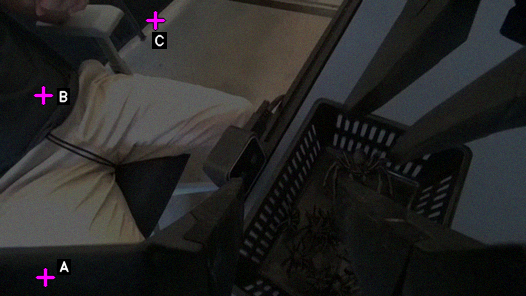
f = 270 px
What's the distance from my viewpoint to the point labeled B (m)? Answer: 0.541 m
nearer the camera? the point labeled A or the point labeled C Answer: The point labeled A
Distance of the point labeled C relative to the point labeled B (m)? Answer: 1.550 m
